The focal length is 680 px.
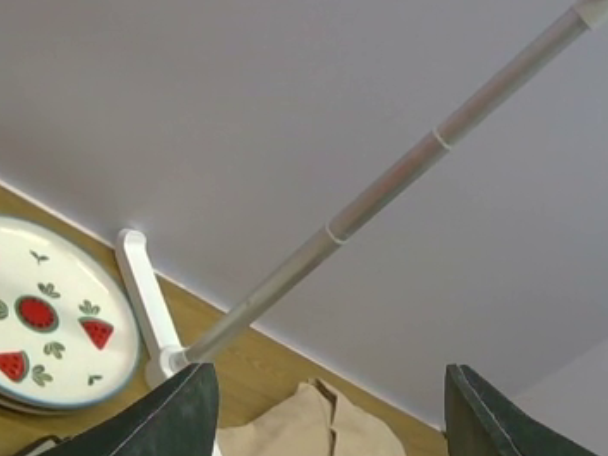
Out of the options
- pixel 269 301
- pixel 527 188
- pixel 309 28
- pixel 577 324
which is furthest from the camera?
pixel 577 324

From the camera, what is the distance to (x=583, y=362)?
101.4cm

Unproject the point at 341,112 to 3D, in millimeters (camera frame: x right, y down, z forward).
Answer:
(41, -121, 733)

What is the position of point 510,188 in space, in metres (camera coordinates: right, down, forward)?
(0.251, -0.048, 0.812)

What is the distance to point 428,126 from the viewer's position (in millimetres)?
752

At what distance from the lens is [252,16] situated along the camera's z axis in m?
0.666

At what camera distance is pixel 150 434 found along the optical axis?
102mm

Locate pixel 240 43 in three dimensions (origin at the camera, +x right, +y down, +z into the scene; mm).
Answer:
(-60, -177, 681)

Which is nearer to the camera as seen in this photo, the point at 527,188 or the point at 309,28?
the point at 309,28

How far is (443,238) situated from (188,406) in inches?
29.59

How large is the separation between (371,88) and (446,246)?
9.67 inches

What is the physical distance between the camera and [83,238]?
76.7 centimetres

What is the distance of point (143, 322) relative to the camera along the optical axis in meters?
0.722

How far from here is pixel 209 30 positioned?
67.0 cm

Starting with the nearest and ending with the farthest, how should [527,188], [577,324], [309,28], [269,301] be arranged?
1. [269,301]
2. [309,28]
3. [527,188]
4. [577,324]

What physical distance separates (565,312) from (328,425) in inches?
16.25

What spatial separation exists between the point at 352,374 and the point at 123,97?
1.686ft

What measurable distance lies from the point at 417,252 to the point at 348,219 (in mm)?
302

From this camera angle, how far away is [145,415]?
110 mm

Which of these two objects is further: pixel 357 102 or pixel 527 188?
pixel 527 188

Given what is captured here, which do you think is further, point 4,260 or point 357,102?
point 357,102

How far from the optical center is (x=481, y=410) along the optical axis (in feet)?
0.355

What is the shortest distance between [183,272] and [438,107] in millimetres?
361
